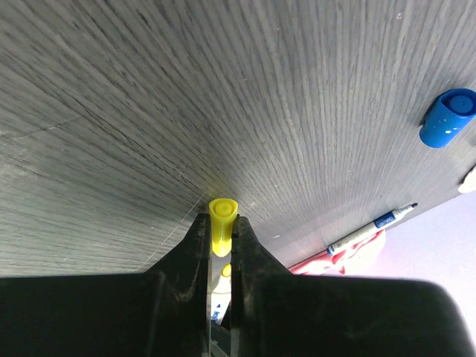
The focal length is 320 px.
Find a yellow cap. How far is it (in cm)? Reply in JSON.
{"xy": [223, 206], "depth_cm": 13.7}
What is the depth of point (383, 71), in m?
0.10
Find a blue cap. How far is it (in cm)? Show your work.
Location: (457, 105)
Edges: (422, 141), (472, 91)
Size in pixels = √((472 − 422)² + (141 − 91)²) = 71 px
Actual size ≈ 3.1 cm
Depth = focal length × actual size / size in pixels = 320 × 3.1 / 71 = 14.0 cm
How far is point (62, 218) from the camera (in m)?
0.10
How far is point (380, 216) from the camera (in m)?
0.43
